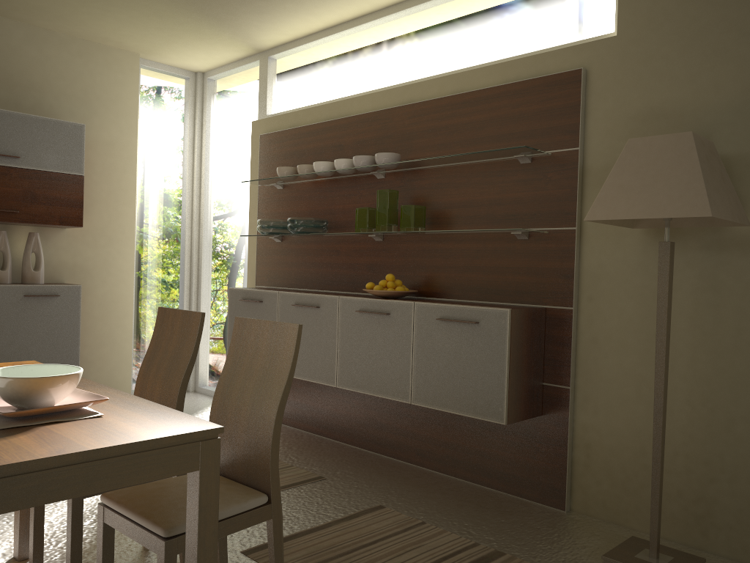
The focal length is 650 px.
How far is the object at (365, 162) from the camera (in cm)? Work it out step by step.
Endpoints: (353, 162), (375, 160)
Actual size: about 14.3 cm
Apparent size = sqrt((375 - 353)^2 + (162 - 160)^2) = 22 px
Depth = focal length * actual size / apparent size = 650 * 14.3 / 22 = 422.5 cm
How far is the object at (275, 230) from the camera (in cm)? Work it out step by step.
Endpoints: (257, 230), (289, 231)
Actual size: about 23.4 cm
Apparent size = sqrt((289 - 257)^2 + (231 - 230)^2) = 32 px
Depth = focal length * actual size / apparent size = 650 * 23.4 / 32 = 475.3 cm
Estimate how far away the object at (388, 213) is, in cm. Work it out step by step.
Endpoints: (387, 189), (386, 231)
Actual size: about 25.7 cm
Apparent size = sqrt((387 - 386)^2 + (231 - 189)^2) = 42 px
Depth = focal length * actual size / apparent size = 650 * 25.7 / 42 = 397.7 cm
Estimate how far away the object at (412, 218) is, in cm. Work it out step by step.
Endpoints: (412, 205), (412, 231)
Actual size: about 15.5 cm
Apparent size = 231 - 205 = 26 px
Depth = focal length * actual size / apparent size = 650 * 15.5 / 26 = 387.5 cm
